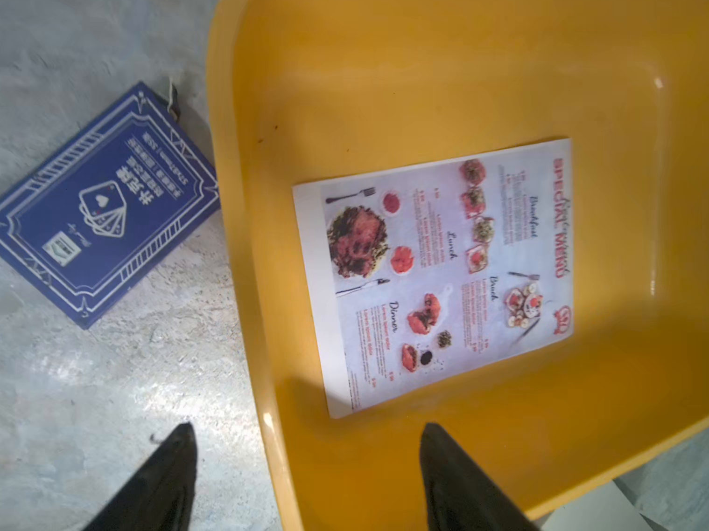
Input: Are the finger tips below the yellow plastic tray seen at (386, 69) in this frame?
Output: yes
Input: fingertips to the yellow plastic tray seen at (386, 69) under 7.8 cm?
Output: no
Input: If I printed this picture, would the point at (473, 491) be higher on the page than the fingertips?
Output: no
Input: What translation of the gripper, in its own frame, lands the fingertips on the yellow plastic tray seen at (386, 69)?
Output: right: 4.5 cm, then up: 9.7 cm, then forward: 14.2 cm
